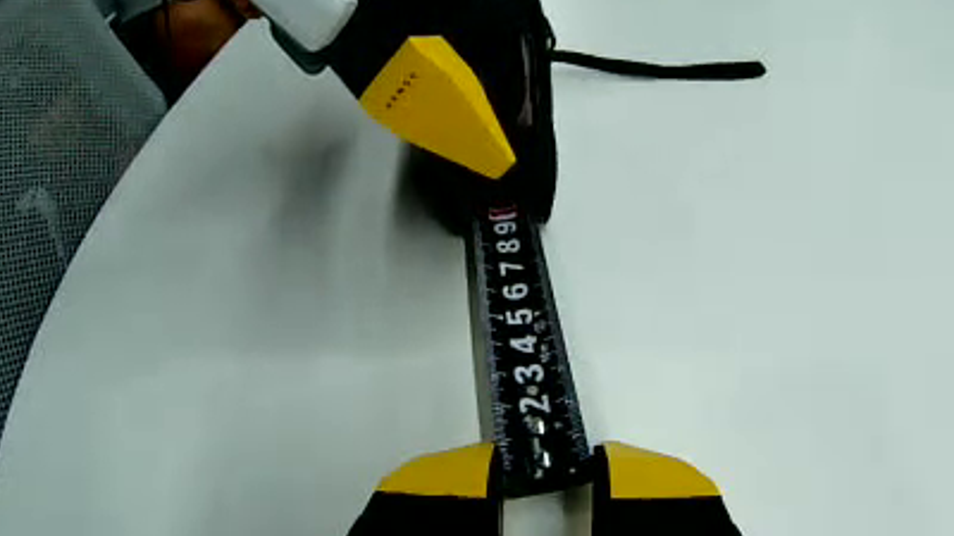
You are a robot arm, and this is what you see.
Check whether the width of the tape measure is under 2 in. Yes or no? Yes.
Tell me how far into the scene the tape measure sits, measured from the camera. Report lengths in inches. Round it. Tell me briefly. Relative to the camera, the tape measure sits at a depth of 4 in.
